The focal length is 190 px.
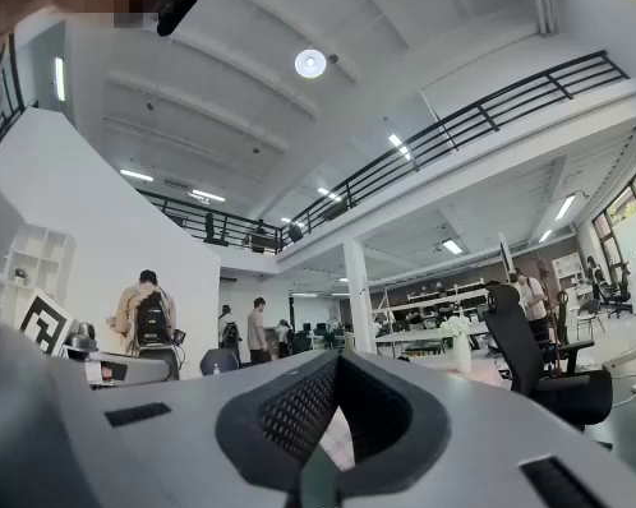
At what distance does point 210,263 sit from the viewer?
2.618 m

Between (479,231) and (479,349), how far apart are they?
105.81 inches

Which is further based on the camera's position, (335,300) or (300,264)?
(335,300)

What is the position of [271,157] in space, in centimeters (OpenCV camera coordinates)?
(-158.5, -316.3, 599.6)

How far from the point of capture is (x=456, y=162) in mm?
1865

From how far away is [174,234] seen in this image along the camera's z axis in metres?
2.352

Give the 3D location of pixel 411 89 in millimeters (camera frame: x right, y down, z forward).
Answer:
(1714, -3210, 2793)

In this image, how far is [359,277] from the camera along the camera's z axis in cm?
295.7

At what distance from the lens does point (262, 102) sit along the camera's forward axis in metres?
4.324

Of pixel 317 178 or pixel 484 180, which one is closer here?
pixel 484 180

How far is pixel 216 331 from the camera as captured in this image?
2357mm

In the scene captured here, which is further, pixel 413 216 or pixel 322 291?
pixel 322 291

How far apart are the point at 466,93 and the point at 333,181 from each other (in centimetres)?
554.7

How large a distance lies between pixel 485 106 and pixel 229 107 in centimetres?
577.8

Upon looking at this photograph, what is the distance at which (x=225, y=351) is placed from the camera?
2175 millimetres

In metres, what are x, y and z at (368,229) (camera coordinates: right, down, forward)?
(0.782, -0.393, 2.927)

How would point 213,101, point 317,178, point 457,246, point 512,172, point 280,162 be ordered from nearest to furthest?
point 512,172, point 457,246, point 213,101, point 280,162, point 317,178

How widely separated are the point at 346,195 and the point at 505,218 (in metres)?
3.403

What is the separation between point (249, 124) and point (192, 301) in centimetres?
505.5

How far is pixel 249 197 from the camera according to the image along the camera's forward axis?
7.899m

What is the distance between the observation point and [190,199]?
715.9 centimetres

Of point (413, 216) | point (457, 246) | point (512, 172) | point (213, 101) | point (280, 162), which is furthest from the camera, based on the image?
point (280, 162)

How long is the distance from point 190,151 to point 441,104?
6.756 metres
